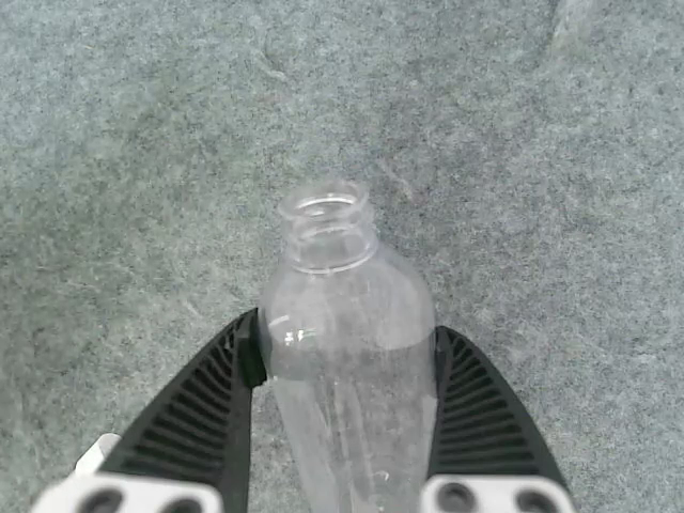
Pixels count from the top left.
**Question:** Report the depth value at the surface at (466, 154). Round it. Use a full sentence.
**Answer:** The distance from the camera to the surface at (466, 154) is 26cm.

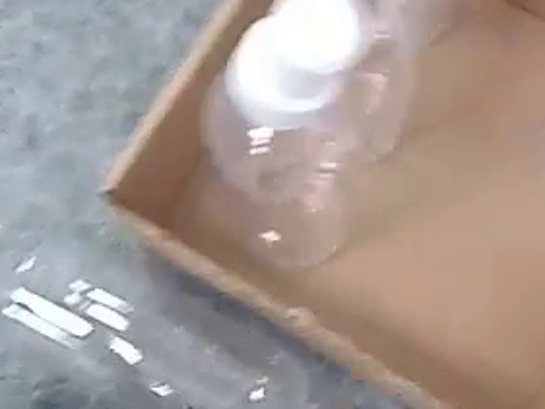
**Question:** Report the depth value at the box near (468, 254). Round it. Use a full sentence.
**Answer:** The distance from the camera to the box near (468, 254) is 34cm.

